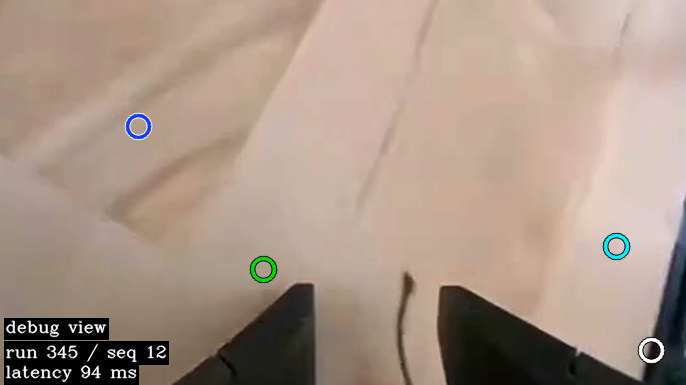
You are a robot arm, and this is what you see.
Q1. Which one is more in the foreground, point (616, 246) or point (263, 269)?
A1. point (263, 269)

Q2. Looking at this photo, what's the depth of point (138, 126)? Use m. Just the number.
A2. 0.105

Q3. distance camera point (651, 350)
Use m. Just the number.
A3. 0.187

